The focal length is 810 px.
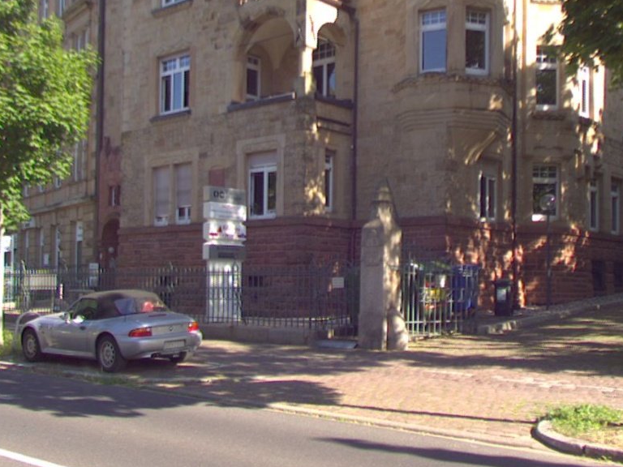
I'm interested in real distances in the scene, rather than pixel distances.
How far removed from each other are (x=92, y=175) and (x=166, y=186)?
717 centimetres

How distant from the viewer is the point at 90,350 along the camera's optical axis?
13.4 metres

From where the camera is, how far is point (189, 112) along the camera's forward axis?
2564 cm

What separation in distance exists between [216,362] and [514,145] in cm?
1277

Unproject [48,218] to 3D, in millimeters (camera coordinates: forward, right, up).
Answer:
(36219, -11771, 650)

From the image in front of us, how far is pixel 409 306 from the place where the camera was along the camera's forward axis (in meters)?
16.1

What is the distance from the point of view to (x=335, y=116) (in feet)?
76.8

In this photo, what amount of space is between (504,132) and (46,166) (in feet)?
40.3

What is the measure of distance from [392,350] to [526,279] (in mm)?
10733

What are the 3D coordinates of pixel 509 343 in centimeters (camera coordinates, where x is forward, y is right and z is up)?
(1811, 445, -239)

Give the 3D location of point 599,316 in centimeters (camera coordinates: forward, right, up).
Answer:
(2303, 823, -231)

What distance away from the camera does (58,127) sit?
16.5 meters

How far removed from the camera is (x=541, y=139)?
24960mm

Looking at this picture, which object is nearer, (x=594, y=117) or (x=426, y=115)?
(x=426, y=115)

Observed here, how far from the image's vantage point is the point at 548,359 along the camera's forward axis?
1476 cm

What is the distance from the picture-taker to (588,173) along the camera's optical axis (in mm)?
25947

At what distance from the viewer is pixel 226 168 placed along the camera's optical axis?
2441 cm

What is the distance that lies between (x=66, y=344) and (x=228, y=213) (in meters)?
7.07

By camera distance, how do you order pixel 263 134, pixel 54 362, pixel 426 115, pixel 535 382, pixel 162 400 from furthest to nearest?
pixel 263 134, pixel 426 115, pixel 54 362, pixel 535 382, pixel 162 400

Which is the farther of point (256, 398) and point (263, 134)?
point (263, 134)

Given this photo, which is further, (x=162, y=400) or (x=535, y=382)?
(x=535, y=382)

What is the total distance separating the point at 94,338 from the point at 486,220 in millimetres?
13727

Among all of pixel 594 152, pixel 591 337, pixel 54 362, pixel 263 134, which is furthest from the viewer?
pixel 594 152
